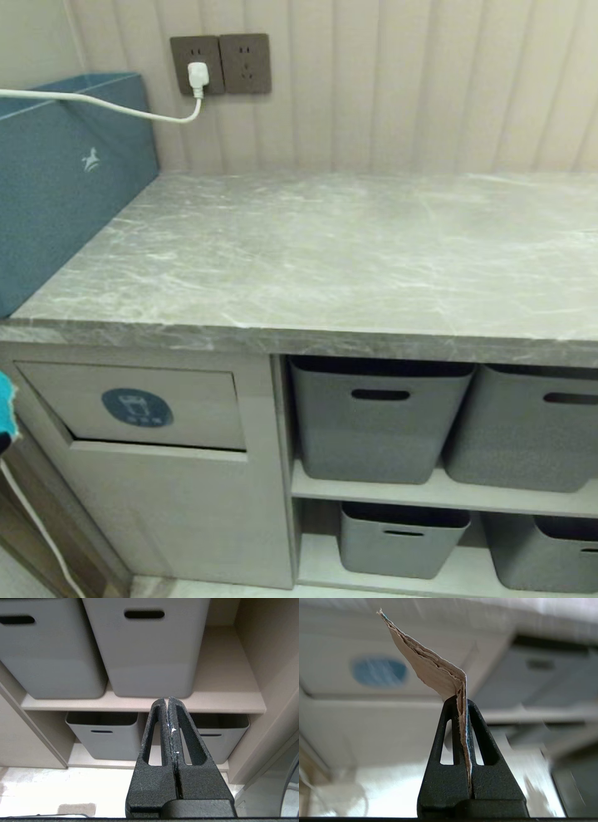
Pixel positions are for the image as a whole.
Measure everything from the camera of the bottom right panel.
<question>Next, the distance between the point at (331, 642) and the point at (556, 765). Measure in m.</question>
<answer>1.261 m</answer>
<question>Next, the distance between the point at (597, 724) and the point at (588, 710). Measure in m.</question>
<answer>0.165 m</answer>
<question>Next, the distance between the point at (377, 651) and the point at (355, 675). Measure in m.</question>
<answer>0.083 m</answer>
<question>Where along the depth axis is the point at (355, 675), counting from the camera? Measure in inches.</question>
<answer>14.7 in</answer>
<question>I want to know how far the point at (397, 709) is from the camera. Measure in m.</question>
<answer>0.503 m</answer>
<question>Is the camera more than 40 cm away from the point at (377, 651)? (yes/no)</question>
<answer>No</answer>
